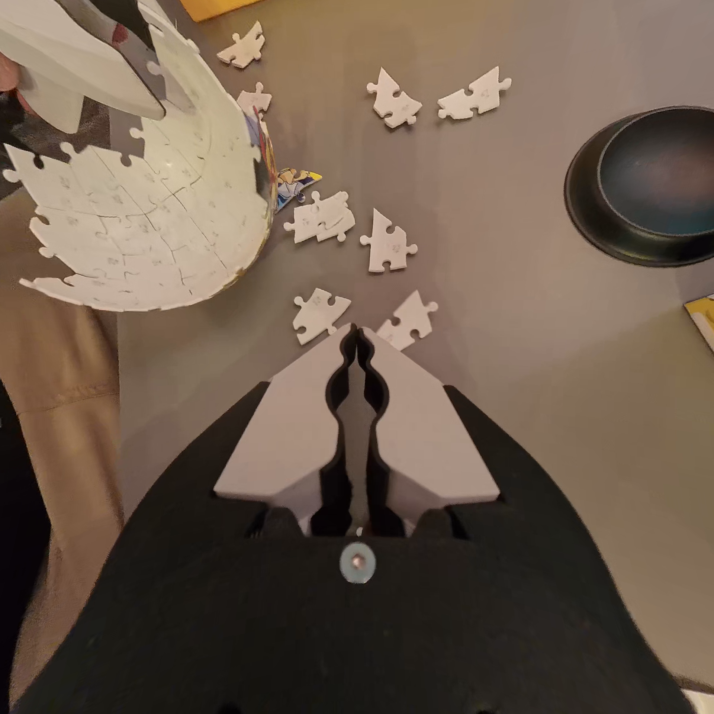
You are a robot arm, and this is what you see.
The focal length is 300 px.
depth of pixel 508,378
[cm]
Close to 16.5cm.
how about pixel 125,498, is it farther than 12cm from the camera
Yep.
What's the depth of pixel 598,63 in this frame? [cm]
Roughly 18.0cm.
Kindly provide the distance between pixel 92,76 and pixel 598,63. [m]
About 0.270m, straight-line.
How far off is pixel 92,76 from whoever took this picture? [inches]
About 5.1in.
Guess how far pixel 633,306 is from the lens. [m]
Pixel 633,306 sits about 0.158m away.
